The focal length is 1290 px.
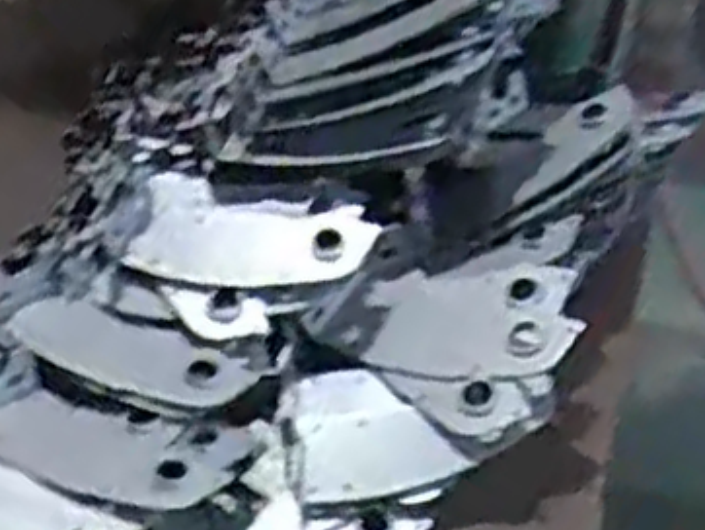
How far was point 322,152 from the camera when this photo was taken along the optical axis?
0.92 metres

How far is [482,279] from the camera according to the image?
90.6 centimetres

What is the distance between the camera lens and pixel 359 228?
0.89 m

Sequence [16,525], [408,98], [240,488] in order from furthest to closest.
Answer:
[408,98]
[240,488]
[16,525]

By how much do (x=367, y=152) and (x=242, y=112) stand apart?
0.308ft

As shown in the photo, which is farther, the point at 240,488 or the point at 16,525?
the point at 240,488

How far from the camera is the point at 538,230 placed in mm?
934

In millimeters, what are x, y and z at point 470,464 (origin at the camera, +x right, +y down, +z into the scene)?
(74, 126, 828)

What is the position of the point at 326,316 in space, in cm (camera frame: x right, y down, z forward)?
(-1.8, 3.5, 88.5)

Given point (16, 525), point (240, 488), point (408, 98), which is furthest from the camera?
point (408, 98)

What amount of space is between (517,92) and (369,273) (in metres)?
0.28

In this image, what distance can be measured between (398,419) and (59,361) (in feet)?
0.74

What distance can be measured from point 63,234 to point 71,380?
0.12 meters

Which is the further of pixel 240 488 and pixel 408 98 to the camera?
pixel 408 98

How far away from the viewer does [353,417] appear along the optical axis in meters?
0.86

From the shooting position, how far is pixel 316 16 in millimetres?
1022

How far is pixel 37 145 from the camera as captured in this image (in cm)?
137.1

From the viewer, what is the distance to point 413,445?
83.7cm

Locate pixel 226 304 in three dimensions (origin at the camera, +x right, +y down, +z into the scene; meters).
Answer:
(-0.085, 0.027, 0.870)

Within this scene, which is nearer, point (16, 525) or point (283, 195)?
point (16, 525)

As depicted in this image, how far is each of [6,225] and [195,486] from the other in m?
0.69

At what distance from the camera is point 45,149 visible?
136.8 centimetres

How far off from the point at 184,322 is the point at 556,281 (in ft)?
0.84
